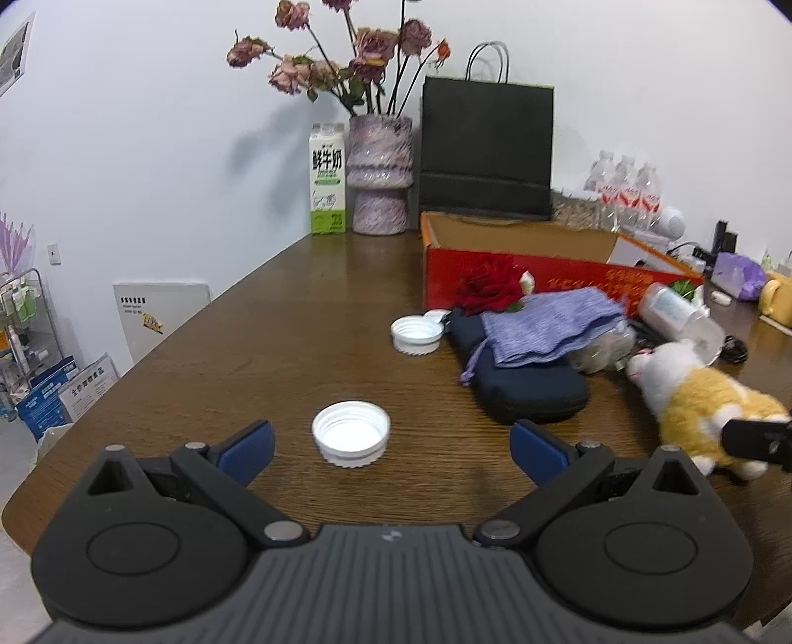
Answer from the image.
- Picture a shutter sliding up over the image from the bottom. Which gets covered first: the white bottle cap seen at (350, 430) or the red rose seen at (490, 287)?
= the white bottle cap
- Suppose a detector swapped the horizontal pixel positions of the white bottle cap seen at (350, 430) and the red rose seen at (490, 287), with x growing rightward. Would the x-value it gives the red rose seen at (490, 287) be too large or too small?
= too small
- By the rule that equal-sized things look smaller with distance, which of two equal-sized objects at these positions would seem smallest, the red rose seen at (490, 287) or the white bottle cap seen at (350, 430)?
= the red rose
